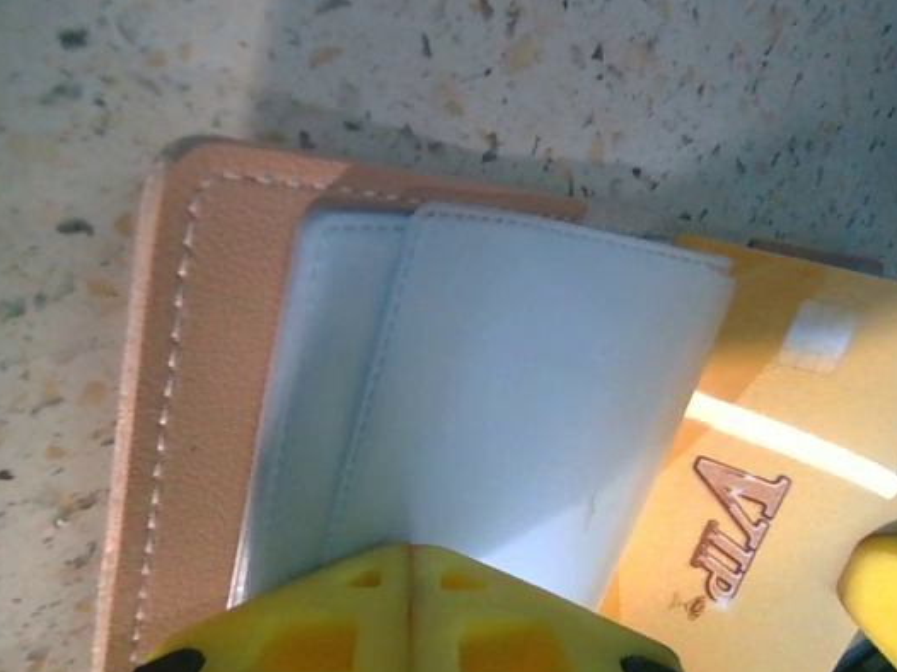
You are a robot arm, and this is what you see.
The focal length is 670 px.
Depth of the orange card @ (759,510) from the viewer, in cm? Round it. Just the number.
11

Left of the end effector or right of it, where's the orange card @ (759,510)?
right

